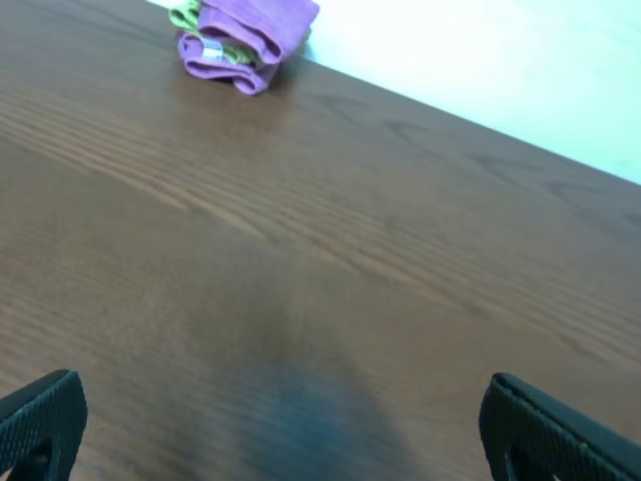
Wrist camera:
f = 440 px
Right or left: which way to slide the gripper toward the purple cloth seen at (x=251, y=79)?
left
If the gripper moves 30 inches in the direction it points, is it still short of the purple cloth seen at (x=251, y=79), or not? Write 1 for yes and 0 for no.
0
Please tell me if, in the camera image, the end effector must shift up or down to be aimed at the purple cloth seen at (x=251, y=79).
up
